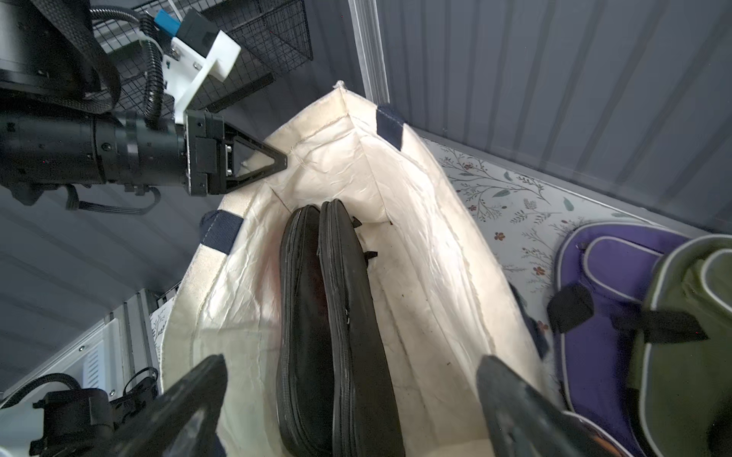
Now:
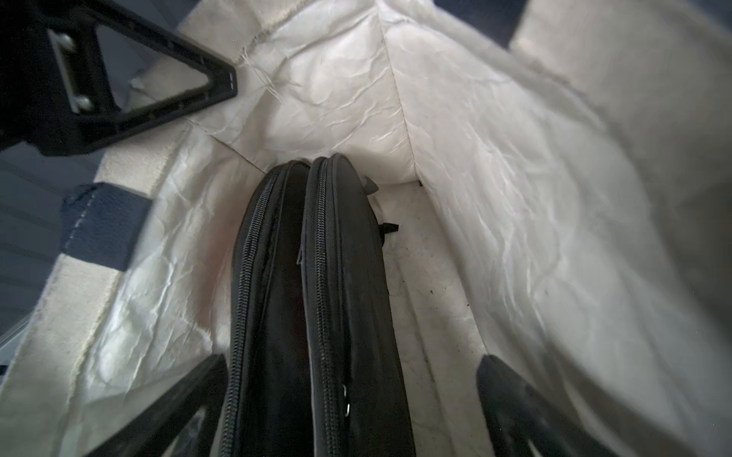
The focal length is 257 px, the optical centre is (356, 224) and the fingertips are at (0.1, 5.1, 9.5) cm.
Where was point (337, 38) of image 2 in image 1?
[336, 141]
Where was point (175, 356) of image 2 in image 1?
[242, 315]
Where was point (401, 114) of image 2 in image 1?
[372, 177]
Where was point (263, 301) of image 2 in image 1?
[298, 276]
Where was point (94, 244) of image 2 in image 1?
[216, 239]
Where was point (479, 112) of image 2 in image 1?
[405, 175]
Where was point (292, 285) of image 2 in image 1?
[313, 271]
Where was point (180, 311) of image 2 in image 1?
[248, 285]
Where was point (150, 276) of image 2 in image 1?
[238, 260]
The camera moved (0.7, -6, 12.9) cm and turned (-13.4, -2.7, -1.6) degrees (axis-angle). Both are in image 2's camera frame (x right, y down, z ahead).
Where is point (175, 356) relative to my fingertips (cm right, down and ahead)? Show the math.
Same point in image 1: (242, 315)
Lens distortion: small
Corrected for the turn = (242, 315) rotated by (13.4, 2.7, 1.6) degrees = (260, 248)
Shift in y = 248 - 356 = -108 px
Pixels from centre = 248 - 224 = 24 px
Depth = (focal length * move down - pixels from centre * move ahead) / shift = (257 * (-6) - 24 * 12.9) / (-108) = (-1542 - 309.6) / (-108) = -1851.6 / (-108) = 17.1 cm
Right of the camera ~ -12.0 cm
Down from the camera ~ 8.2 cm
Offset = (right, down, depth) - fingertips = (-12.0, 8.2, 17.1) - (0.1, 5.1, 9.5) = (-12.1, 3.1, 7.6) cm
If I closed now, would that point be between the fingertips? no
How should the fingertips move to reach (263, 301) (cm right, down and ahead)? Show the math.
Same point in image 1: (298, 276)
Lens distortion: small
Corrected for the turn = (298, 276) rotated by (13.4, 2.7, 1.6) degrees = (311, 214)
Shift in y = 214 - 301 = -87 px
Pixels from centre = 214 - 224 = -10 px
Depth = (focal length * move down - pixels from centre * move ahead) / shift = (257 * (-6) - (-10) * 12.9) / (-87) = (-1542 - (-129)) / (-87) = -1413 / (-87) = 16.2 cm
Right of the camera ~ -5.8 cm
Down from the camera ~ 4.5 cm
Offset = (right, down, depth) - fingertips = (-5.8, 4.5, 16.2) - (0.1, 5.1, 9.5) = (-5.9, -0.6, 6.7) cm
If I closed now, would that point be between the fingertips? no
